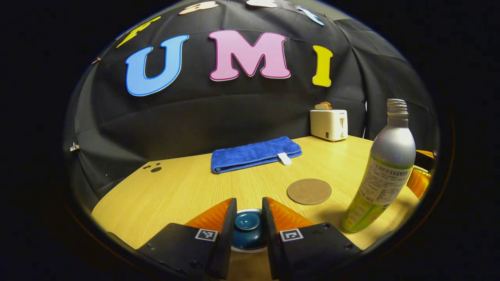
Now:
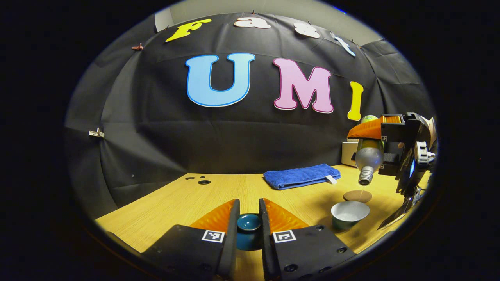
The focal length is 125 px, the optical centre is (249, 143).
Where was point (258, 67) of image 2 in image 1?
[191, 45]
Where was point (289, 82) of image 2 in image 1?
[228, 52]
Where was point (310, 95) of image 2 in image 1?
[257, 61]
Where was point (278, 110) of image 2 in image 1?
[216, 82]
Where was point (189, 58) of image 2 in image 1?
[129, 56]
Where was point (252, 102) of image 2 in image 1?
[186, 80]
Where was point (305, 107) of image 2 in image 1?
[250, 74]
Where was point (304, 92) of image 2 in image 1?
[248, 59]
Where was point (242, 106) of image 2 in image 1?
[177, 87]
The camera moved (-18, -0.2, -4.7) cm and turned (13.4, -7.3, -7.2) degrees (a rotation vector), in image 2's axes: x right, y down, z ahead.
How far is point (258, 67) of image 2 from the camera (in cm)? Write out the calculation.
In image 1: (191, 45)
Lens distortion: too large to triangulate
Depth by eye: about 48.6 cm
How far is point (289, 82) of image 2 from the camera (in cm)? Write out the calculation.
In image 1: (228, 52)
Lens distortion: too large to triangulate
Depth by eye: about 52.0 cm
